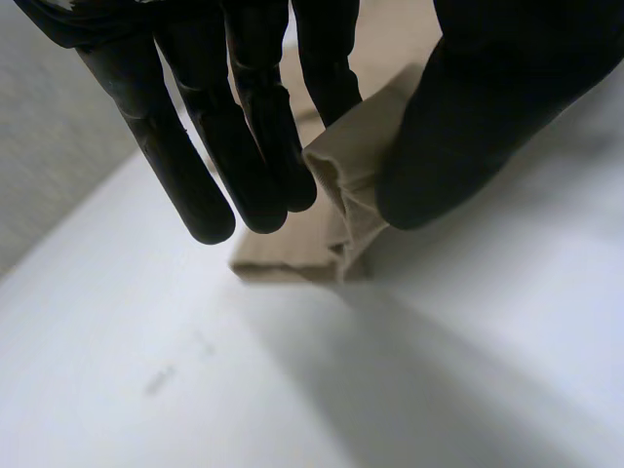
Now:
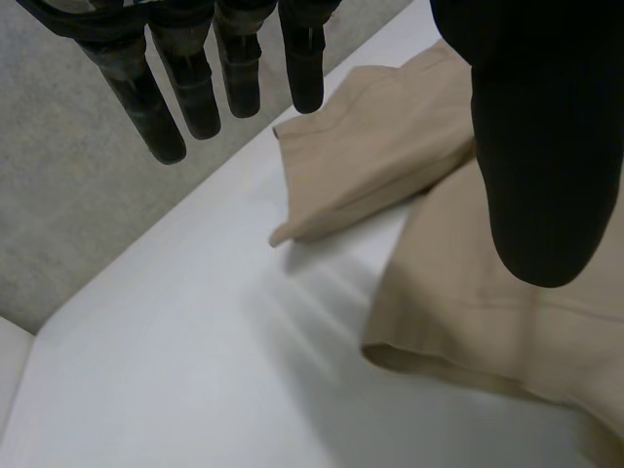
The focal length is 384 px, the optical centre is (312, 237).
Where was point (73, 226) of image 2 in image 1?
[8, 208]
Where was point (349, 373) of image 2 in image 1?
[231, 294]
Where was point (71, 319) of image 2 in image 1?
[14, 293]
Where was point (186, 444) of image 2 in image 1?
[118, 360]
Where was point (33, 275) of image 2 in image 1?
out of view
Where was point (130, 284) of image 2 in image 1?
[69, 256]
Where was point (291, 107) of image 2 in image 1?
hidden
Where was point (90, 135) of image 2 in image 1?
[16, 119]
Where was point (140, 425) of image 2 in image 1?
[83, 356]
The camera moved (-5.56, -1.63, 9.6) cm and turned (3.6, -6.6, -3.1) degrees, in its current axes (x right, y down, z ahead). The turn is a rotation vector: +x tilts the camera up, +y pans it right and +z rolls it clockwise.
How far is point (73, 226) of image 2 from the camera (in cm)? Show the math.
In image 1: (8, 208)
Lens distortion: small
Without the rotation = (8, 208) rotated by (-3.6, 6.6, 3.1) degrees = (76, 220)
Disparity in y = 220 - 226 = -6 px, too small to triangulate
Estimated depth ≈ 63.0 cm
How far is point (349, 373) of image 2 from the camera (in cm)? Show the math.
In image 1: (231, 294)
Lens distortion: small
Without the rotation = (231, 294) rotated by (-3.6, 6.6, 3.1) degrees = (272, 314)
Disparity in x = 272 - 349 = -77 px
Pixels from centre = 272 - 312 = -40 px
Depth = (focal length · move right - pixels from centre · move ahead) / disparity = (384 · (-5.56) - (-40) · 9.6) / (-77) = (-2135.04 - (-384)) / (-77) = -1751.04 / (-77) = 22.7 cm
